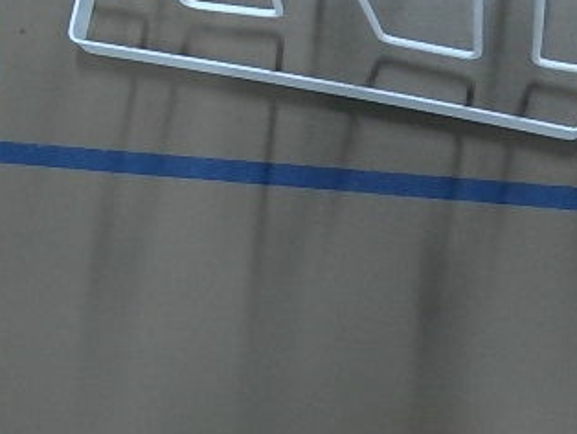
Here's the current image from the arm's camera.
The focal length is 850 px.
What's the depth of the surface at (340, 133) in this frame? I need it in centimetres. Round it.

37 centimeters

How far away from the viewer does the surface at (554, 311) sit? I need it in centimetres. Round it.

34 centimeters

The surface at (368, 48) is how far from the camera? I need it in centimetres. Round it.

37 centimeters

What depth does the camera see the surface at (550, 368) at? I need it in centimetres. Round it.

34 centimeters

